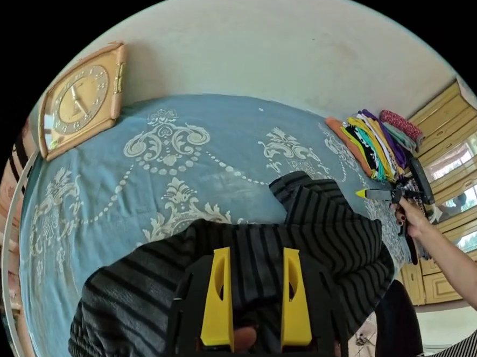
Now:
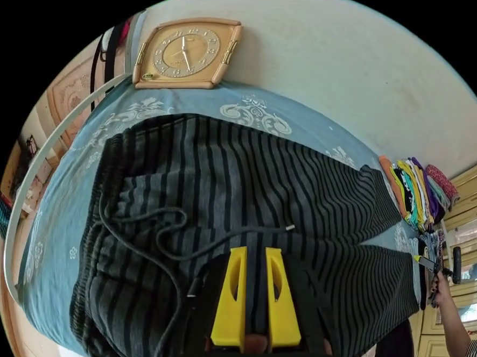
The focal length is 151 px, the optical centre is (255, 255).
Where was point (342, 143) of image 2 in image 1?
[278, 123]
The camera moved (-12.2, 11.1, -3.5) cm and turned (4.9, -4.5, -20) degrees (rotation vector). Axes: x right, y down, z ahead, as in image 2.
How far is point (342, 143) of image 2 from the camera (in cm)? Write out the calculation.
Match in image 1: (278, 123)
Lens distortion: too large to triangulate
Estimated depth: about 58.9 cm
